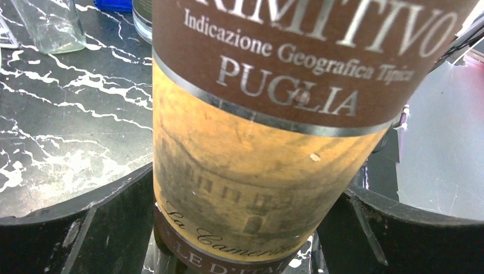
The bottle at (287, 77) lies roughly 107 mm from the fingertips.
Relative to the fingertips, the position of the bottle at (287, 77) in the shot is higher.
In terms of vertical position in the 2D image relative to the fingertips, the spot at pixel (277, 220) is further down.
